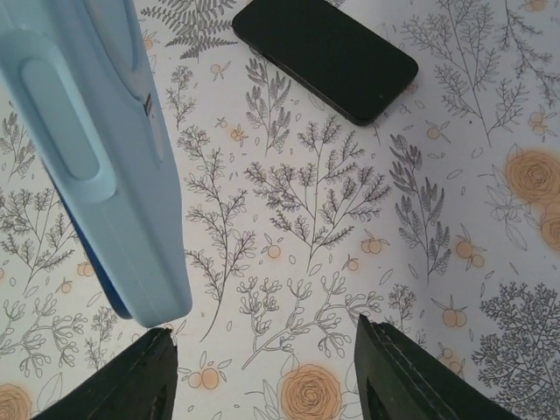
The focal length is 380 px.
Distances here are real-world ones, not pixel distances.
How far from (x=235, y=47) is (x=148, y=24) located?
83mm

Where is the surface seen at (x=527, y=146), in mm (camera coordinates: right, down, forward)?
(181, -46, 280)

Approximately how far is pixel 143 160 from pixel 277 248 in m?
0.191

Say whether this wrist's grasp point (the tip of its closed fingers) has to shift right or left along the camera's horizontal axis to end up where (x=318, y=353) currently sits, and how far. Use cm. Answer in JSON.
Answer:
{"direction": "right", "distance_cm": 2.6}

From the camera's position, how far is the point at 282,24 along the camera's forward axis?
310mm

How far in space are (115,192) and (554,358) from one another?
0.929 ft

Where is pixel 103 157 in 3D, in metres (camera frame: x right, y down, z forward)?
(-0.029, -0.009, 0.061)

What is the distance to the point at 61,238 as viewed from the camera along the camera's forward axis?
0.271 metres

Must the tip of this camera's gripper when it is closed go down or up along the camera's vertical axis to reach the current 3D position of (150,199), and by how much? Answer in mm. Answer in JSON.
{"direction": "up", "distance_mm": 37}

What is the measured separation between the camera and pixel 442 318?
0.813 ft

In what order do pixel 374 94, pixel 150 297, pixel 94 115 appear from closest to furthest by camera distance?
1. pixel 94 115
2. pixel 150 297
3. pixel 374 94

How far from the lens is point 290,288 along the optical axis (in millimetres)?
256

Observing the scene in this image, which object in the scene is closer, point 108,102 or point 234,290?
point 108,102

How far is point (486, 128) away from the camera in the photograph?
0.937ft

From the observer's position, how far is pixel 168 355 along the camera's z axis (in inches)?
3.57

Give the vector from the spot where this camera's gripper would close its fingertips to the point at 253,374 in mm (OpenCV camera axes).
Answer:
(-16, 72, 146)

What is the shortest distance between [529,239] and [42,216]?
351mm

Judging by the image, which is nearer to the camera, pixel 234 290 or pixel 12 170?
pixel 234 290

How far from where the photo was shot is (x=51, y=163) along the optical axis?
0.059 meters

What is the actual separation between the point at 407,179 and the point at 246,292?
141 millimetres

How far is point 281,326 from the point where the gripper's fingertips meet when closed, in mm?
160

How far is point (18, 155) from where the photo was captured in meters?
0.291

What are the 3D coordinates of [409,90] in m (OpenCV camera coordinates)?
(0.100, -0.093, 0.296)

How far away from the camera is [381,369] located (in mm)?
83

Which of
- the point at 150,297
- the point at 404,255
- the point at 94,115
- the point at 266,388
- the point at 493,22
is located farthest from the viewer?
the point at 493,22

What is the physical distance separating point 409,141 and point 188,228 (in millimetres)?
175

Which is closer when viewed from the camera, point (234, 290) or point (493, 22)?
point (234, 290)
